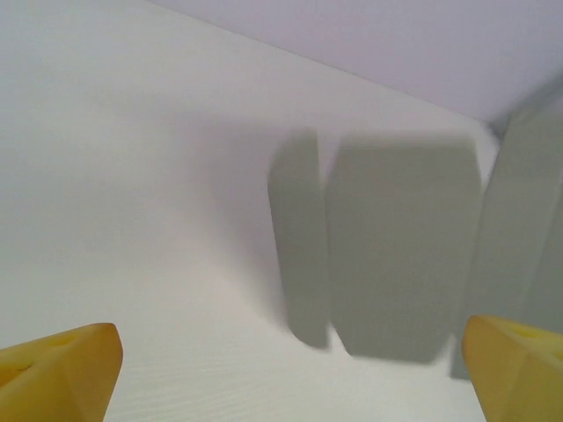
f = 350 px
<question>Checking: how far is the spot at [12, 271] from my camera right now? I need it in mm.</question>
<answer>roughly 267 millimeters</answer>
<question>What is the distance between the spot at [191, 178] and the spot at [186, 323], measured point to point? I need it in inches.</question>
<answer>roughly 6.2 inches</answer>
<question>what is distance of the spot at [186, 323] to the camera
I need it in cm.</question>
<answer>roughly 31.0 centimeters</answer>
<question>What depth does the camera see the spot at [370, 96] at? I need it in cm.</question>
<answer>roughly 66.5 centimeters</answer>
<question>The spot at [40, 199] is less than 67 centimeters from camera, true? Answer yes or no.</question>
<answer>yes</answer>
